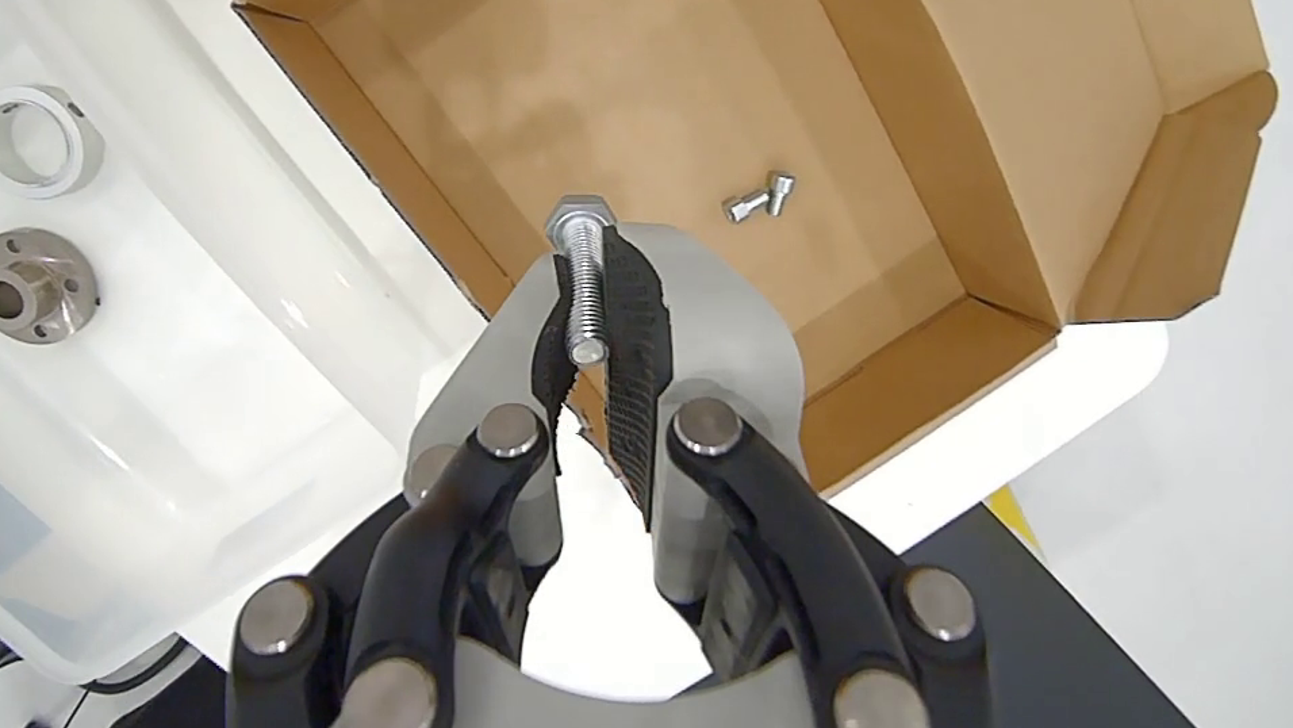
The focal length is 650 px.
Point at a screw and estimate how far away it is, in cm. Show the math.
Position in the image: (762, 199)
Edge pixels: (732, 222), (794, 181)
Apparent span = √((794 − 732)² + (222 − 181)²) = 74 px
Real span ≈ 3.7 cm
Distance = focal length × real span / apparent span = 650 × 3.7 / 74 = 32.5 cm
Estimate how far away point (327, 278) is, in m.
0.319
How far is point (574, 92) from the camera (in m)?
0.307
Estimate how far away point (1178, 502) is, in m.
1.423
